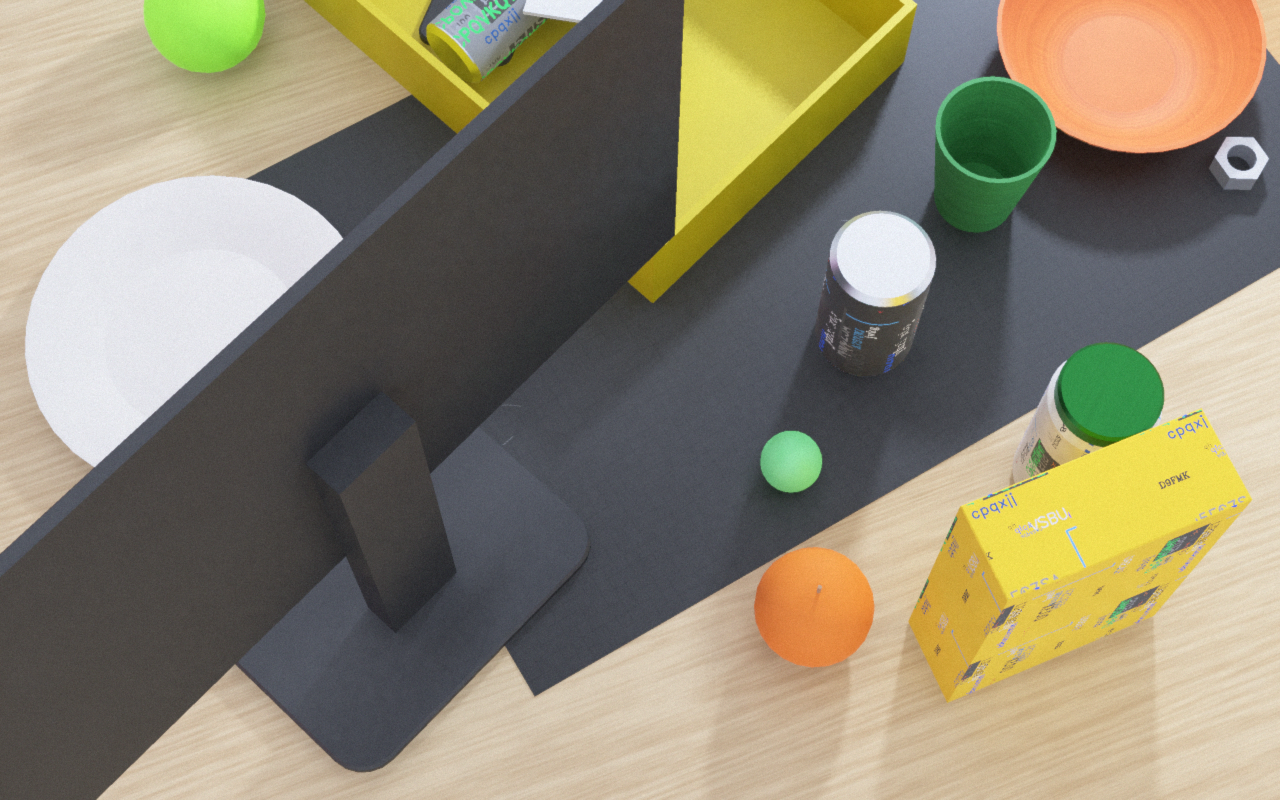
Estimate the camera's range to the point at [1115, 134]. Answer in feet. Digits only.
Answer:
4.8
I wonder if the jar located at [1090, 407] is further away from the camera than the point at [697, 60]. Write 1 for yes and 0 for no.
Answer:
0
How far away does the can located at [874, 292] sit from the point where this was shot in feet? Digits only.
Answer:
4.2
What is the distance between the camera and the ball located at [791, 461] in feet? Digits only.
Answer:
4.4
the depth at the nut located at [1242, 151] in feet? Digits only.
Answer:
4.8
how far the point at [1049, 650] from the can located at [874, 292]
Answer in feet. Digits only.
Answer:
0.8
